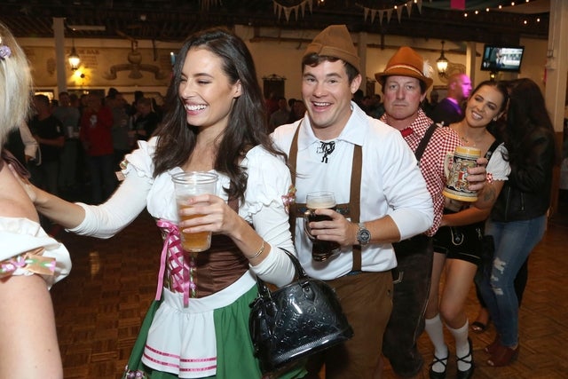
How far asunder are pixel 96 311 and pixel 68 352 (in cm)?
71

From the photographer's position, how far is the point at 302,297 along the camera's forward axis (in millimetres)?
1539

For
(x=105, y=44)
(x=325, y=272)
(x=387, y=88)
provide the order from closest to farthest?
1. (x=325, y=272)
2. (x=387, y=88)
3. (x=105, y=44)

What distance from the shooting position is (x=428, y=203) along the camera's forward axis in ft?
7.04

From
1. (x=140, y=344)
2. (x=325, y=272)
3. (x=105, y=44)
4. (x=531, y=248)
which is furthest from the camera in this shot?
(x=105, y=44)

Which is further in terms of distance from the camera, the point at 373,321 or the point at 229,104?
the point at 373,321

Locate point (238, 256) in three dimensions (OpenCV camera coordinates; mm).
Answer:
(-144, 210, 1673)

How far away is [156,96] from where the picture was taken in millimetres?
16922

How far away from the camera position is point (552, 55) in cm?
723

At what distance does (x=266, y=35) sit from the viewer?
47.4 feet

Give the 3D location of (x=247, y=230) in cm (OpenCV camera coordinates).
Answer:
(-10, 11, 143)

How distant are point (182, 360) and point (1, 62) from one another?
3.32ft

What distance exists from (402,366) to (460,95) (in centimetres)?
287

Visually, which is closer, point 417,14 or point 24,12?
point 24,12

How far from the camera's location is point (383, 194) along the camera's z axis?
219 cm

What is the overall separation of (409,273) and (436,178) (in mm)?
499

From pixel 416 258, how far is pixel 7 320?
2148mm

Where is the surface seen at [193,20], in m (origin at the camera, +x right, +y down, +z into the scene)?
(-1.94, -3.63, 11.41)

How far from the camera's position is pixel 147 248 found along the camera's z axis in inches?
241

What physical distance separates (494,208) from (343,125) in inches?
66.6

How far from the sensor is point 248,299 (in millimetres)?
1674

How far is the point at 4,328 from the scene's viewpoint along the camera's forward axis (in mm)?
846

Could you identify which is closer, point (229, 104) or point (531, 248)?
point (229, 104)
